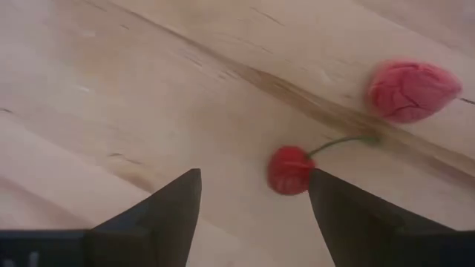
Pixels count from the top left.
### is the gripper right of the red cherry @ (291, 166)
nope

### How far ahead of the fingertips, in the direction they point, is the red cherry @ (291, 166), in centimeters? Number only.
1.4

